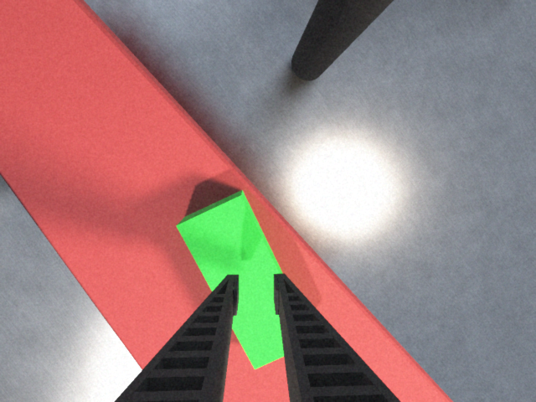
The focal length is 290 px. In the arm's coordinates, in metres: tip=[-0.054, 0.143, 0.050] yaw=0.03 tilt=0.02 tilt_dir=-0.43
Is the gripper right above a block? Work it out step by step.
Block: at (246, 255)
Going straight down, the gripper lands at: (255, 273)
Gap right in the image ~ -0.005 m
Gap up in the image ~ 0.010 m
Image right, in the arm's axes = (cos(yaw), sin(yaw)) = (cos(0.03), sin(0.03)) = (1.000, 0.030)
Image up, in the arm's axes = (-sin(yaw), cos(yaw)) = (-0.030, 1.000)
Move = gap right * image right + gap up * image up = -0.005 * (1.000, 0.030) + 0.010 * (-0.030, 1.000) = (-0.005, 0.010) m
New position = tip + move = (-0.054, 0.143) + (-0.005, 0.010) = (-0.059, 0.153) m
Distance to move = sqrt((-0.005)**2 + 0.010**2) = 0.011 m
Lined up (within 0.02 m)? 0.011 < 0.02, so yes
